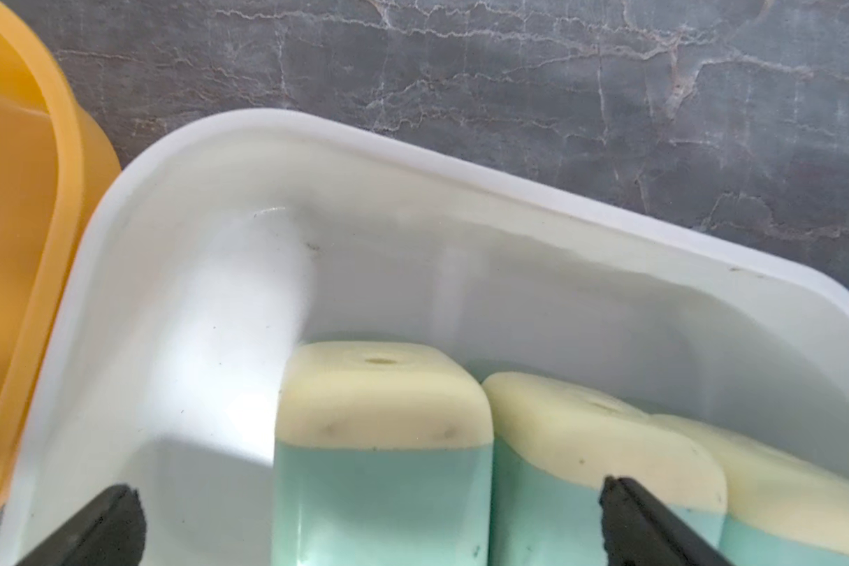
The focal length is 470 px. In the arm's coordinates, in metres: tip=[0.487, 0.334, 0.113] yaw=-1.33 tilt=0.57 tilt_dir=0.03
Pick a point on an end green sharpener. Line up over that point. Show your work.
End green sharpener: pixel (381, 530)
Spot straight below the gripper: (363, 498)
Offset right in the image ~ 0.004 m
Offset up in the image ~ -0.008 m
Image right, in the arm's axes = (cos(yaw), sin(yaw)) = (cos(-1.33), sin(-1.33)) = (0.238, -0.971)
Image up, in the arm's axes = (-sin(yaw), cos(yaw)) = (0.971, 0.238)
Move = offset right * image right + offset up * image up = 0.004 * (0.238, -0.971) + (-0.008) * (0.971, 0.238) = (-0.007, -0.006) m
Goal = tip + move = (0.487, 0.334) + (-0.007, -0.006) = (0.480, 0.328) m
Length of the move = sqrt((-0.007)**2 + (-0.006)**2) = 0.009 m
Lined up before the move (within 0.02 m)? 0.009 < 0.02, so yes
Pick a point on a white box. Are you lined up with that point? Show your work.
White box: pixel (360, 138)
Spot straight below the gripper: (363, 498)
Offset right in the image ~ 0.001 m
Offset up in the image ~ 0.083 m
Image right, in the arm's axes = (cos(yaw), sin(yaw)) = (cos(-1.33), sin(-1.33)) = (0.238, -0.971)
Image up, in the arm's axes = (-sin(yaw), cos(yaw)) = (0.971, 0.238)
Move = offset right * image right + offset up * image up = 0.001 * (0.238, -0.971) + 0.083 * (0.971, 0.238) = (0.081, 0.019) m
Goal = tip + move = (0.487, 0.334) + (0.081, 0.019) = (0.568, 0.353) m
Length of the move = sqrt(0.081**2 + 0.019**2) = 0.083 m
Lined up (within 0.02 m)? 0.083 >= 0.02, so no
